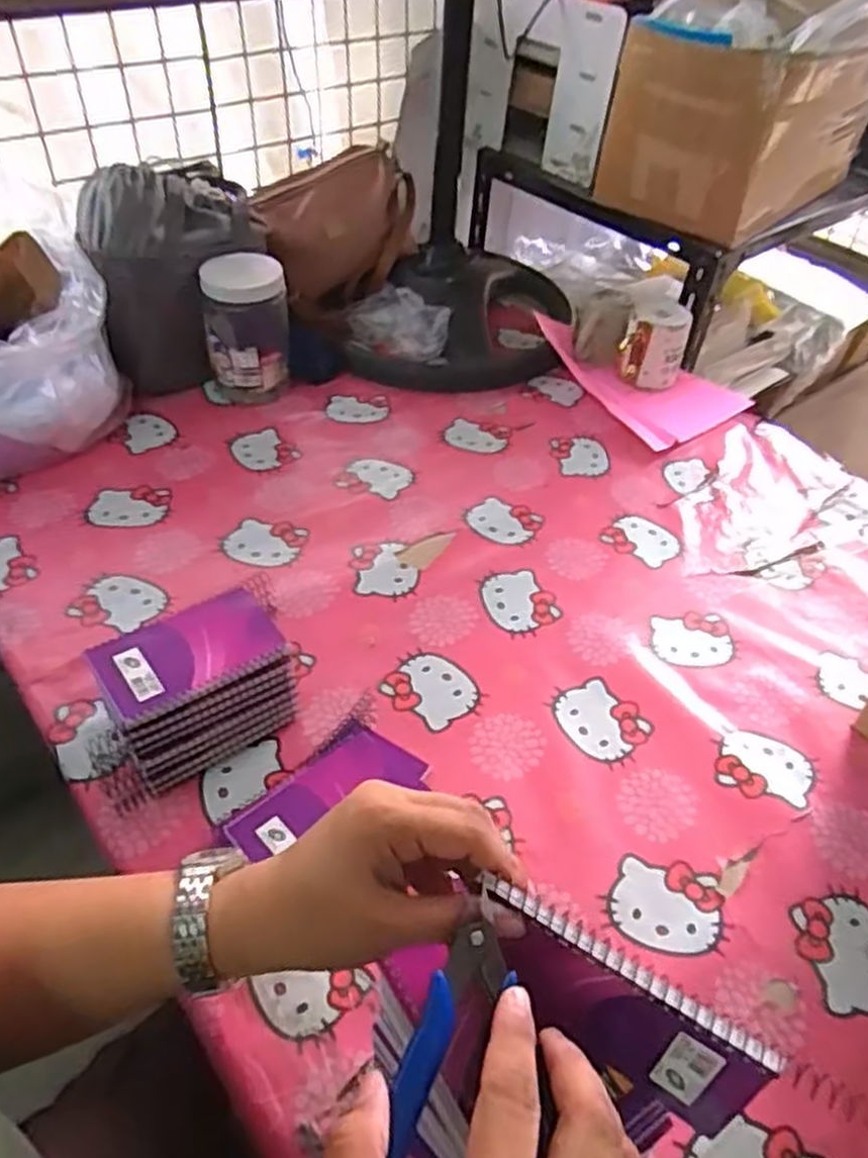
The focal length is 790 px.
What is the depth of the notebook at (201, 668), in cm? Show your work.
Endpoints: (101, 693), (274, 618)
True size ≈ 14.5 cm
Apparent size = √((274 − 101)² + (693 − 618)²) = 189 px
Depth = focal length × true size ÷ apparent size = 790 × 14.5 ÷ 189 = 60.6 cm
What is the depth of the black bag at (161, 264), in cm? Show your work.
Endpoints: (161, 165), (160, 396)
True size ≈ 28.7 cm
Apparent size = √((161 − 160)² + (396 − 165)²) = 231 px
Depth = focal length × true size ÷ apparent size = 790 × 28.7 ÷ 231 = 98.2 cm
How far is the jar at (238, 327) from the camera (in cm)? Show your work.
Endpoints: (238, 251), (257, 403)
True size ≈ 19.3 cm
Apparent size = √((257 − 238)² + (403 − 251)²) = 153 px
Depth = focal length × true size ÷ apparent size = 790 × 19.3 ÷ 153 = 99.7 cm
